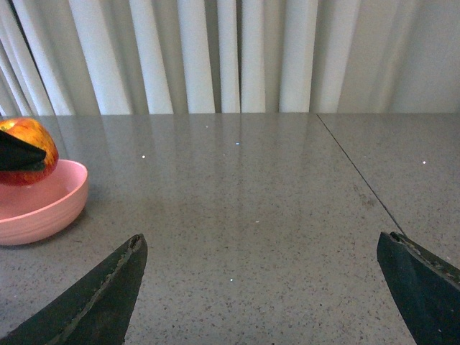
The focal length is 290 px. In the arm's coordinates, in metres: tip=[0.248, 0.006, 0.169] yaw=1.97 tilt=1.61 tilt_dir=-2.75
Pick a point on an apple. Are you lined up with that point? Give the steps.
Apple: at (49, 147)
Spot straight below the gripper: below the image
Error right in the image ≈ -0.189 m
Error up in the image ≈ 0.186 m
Image right, in the arm's axes = (cos(yaw), sin(yaw)) = (cos(1.97), sin(1.97)) = (-0.389, 0.921)
Image up, in the arm's axes = (-sin(yaw), cos(yaw)) = (-0.921, -0.389)
Move = error right · image right + error up · image up = -0.189 · (-0.389, 0.921) + 0.186 · (-0.921, -0.389) = (-0.098, -0.246) m
New position = tip + move = (0.248, 0.006) + (-0.098, -0.246) = (0.150, -0.240) m
Distance to move = √((-0.098)² + (-0.246)²) = 0.265 m
Lined up (within 0.02 m)? 0.265 ≥ 0.02, so no
